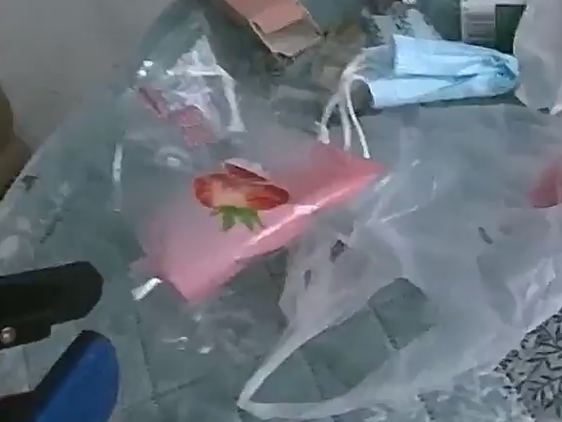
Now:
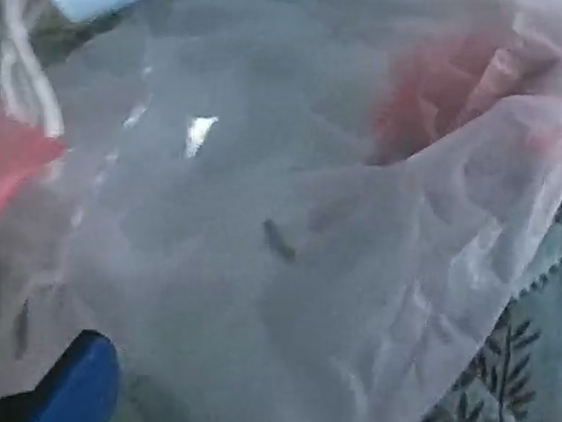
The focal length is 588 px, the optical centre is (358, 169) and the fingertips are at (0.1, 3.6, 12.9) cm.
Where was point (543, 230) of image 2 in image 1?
out of view
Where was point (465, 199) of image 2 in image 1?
out of view
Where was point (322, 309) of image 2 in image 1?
[502, 269]
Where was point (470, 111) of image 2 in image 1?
out of view
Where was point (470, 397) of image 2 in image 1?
out of view
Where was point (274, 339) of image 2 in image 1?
[482, 275]
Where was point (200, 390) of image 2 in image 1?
[442, 298]
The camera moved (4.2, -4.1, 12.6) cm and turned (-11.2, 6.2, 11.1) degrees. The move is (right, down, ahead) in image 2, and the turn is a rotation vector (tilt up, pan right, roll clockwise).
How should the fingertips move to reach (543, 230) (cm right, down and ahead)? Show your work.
Same point in image 1: out of view, so can't triangulate
Depth by eye ≈ 11.2 cm
Right of the camera ≈ 3.7 cm
Down from the camera ≈ 1.2 cm
Offset = (right, down, depth) − fingertips = (3.7, 1.2, 11.2) − (0.1, 3.6, 12.9) = (3.6, -2.4, -1.7) cm
Between the fingers? no
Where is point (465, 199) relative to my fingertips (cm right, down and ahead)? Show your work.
Same point in image 1: out of view, so can't triangulate
Depth by eye ≈ 11.7 cm
Right of the camera = (x − centre x) × depth ÷ focal length = (465 − 358) × 11.7 ÷ 588 = 2.1 cm
Down from the camera = (y − centre y) × depth ÷ focal length = (199 − 169) × 11.7 ÷ 588 = 0.6 cm
Offset = (right, down, depth) − fingertips = (2.1, 0.6, 11.7) − (0.1, 3.6, 12.9) = (2.0, -3.0, -1.2) cm
Between the fingers? no
